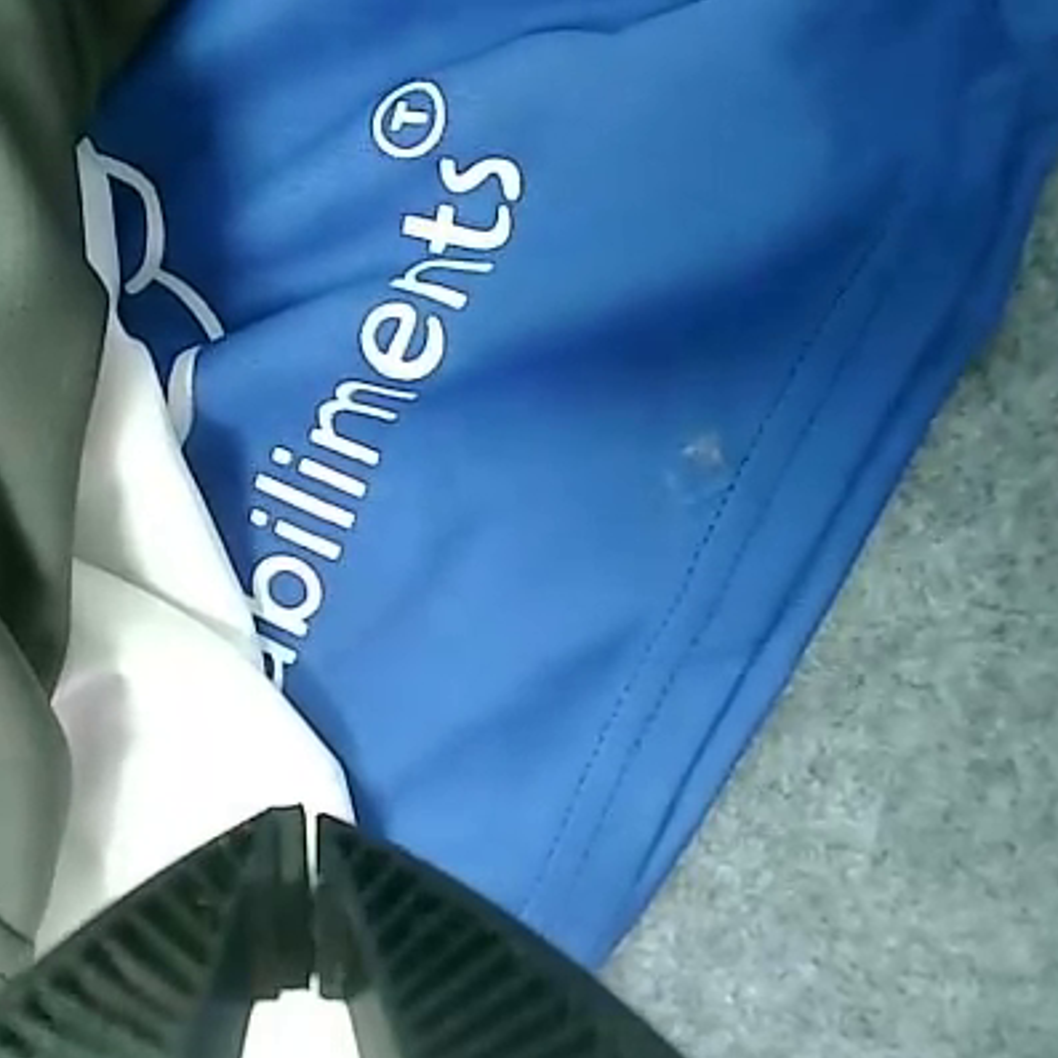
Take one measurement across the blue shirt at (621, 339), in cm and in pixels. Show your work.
Real size ≈ 14.1 cm
Edge pixels: (143, 59), (885, 494)
Apparent size = √((885 - 143)² + (494 - 59)²) = 860 px
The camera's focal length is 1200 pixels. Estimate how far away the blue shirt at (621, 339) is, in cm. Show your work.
Distance from the camera = focal length · real size / apparent size = 1200 · 14.1 / 860 = 19.7 cm
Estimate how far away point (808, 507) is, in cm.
20.1
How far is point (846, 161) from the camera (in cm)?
18.0
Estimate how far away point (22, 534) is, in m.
0.180
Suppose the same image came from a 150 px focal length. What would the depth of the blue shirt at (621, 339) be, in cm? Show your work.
Distance from the camera = focal length · real size / apparent size = 150 · 14.1 / 860 = 2.5 cm
